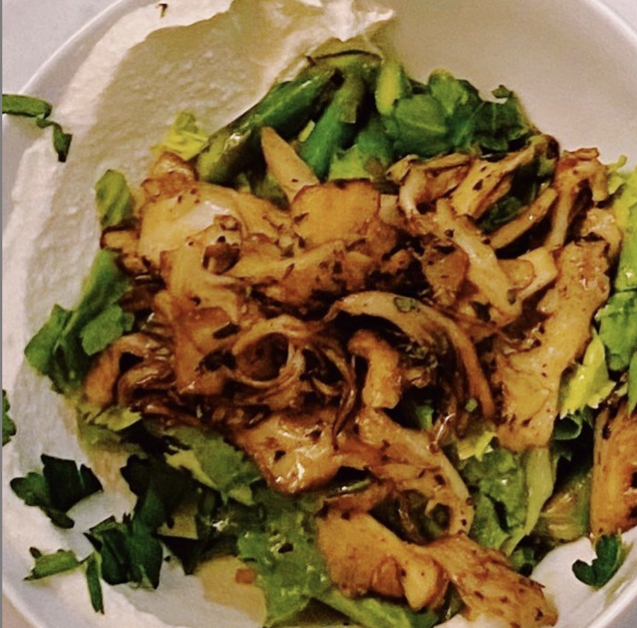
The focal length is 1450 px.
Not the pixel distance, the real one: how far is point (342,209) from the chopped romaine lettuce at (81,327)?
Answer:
8.9 centimeters
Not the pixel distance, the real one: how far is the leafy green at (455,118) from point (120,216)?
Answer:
11.1 centimeters
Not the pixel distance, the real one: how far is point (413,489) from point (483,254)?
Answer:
7.4 centimeters
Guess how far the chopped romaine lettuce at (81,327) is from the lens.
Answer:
45.0 centimeters
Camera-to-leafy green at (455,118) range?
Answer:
46.0 centimeters
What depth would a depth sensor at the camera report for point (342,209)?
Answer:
44.4 centimeters
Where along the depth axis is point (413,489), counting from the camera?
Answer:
43.9 centimeters
